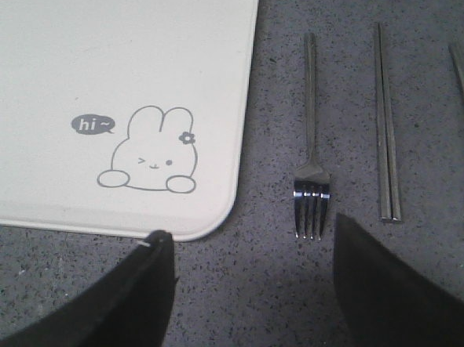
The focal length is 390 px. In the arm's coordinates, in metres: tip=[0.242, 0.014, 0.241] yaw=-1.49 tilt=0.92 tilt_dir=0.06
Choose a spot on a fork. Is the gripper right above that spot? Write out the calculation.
Fork: pixel (311, 186)
Where the gripper would land: (254, 323)
Offset right in the image ≈ 0.040 m
Offset up in the image ≈ 0.084 m
Image right, in the arm's axes = (cos(yaw), sin(yaw)) = (cos(-1.49), sin(-1.49)) = (0.081, -0.997)
Image up, in the arm's axes = (-sin(yaw), cos(yaw)) = (0.997, 0.081)
Move = offset right · image right + offset up · image up = 0.040 · (0.081, -0.997) + 0.084 · (0.997, 0.081) = (0.087, -0.033) m
New position = tip + move = (0.242, 0.014) + (0.087, -0.033) = (0.329, -0.019) m
Length of the move = √(0.087² + (-0.033)²) = 0.093 m
Lined up (within 0.02 m)? 0.093 ≥ 0.02, so no
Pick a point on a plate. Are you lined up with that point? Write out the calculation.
Plate: pixel (124, 65)
Where the gripper would land: (254, 323)
Offset right in the image ≈ -0.104 m
Offset up in the image ≈ 0.195 m
Image right, in the arm's axes = (cos(yaw), sin(yaw)) = (cos(-1.49), sin(-1.49)) = (0.081, -0.997)
Image up, in the arm's axes = (-sin(yaw), cos(yaw)) = (0.997, 0.081)
Move = offset right · image right + offset up · image up = -0.104 · (0.081, -0.997) + 0.195 · (0.997, 0.081) = (0.186, 0.119) m
New position = tip + move = (0.242, 0.014) + (0.186, 0.119) = (0.428, 0.133) m
Length of the move = √(0.186² + 0.119²) = 0.221 m
Lined up (within 0.02 m)? 0.221 ≥ 0.02, so no
